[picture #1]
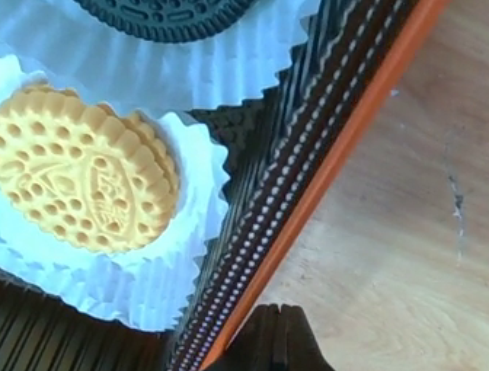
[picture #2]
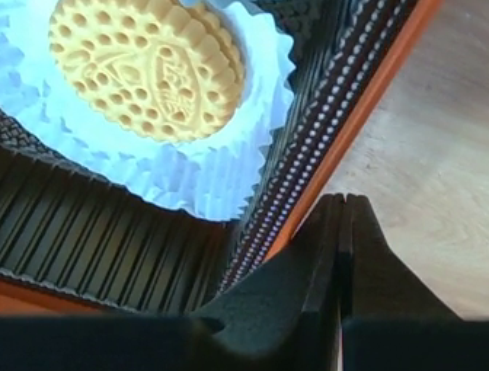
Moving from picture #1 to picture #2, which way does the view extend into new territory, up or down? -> down
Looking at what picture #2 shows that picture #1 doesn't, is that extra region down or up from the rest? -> down
